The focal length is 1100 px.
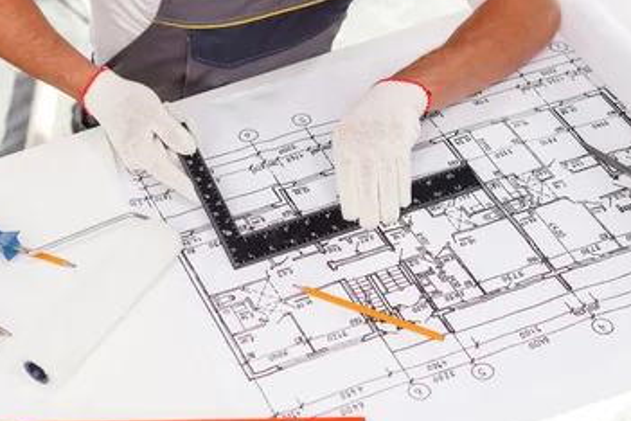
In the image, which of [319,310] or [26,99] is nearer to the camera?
[319,310]

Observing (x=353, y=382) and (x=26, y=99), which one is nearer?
(x=353, y=382)

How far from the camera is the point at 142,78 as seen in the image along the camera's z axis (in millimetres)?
2411

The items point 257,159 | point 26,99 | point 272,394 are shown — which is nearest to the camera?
point 272,394

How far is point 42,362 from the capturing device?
1598mm

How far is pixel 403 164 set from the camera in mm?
1897

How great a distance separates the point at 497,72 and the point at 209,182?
0.62m

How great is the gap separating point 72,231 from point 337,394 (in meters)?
0.53

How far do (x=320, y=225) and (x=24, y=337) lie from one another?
1.72 ft

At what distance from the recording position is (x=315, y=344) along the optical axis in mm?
1676

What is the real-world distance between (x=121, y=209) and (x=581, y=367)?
2.59 feet

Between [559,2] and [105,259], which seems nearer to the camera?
[105,259]

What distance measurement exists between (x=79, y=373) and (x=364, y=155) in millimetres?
602

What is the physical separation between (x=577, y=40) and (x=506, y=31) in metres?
0.16

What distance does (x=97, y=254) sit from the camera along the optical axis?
1783 millimetres

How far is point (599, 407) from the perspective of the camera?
230cm

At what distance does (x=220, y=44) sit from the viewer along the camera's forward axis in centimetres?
226

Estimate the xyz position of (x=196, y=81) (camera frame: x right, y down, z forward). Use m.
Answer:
(-0.26, -0.28, 2.38)

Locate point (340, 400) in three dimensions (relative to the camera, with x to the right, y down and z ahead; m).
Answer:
(0.04, 0.28, 1.61)

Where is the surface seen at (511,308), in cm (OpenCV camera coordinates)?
(31, 15, 175)

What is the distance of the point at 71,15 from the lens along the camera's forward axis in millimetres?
3552

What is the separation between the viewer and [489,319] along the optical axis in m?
1.73

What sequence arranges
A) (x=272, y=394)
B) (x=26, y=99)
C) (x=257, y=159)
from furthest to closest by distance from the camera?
(x=26, y=99) > (x=257, y=159) > (x=272, y=394)
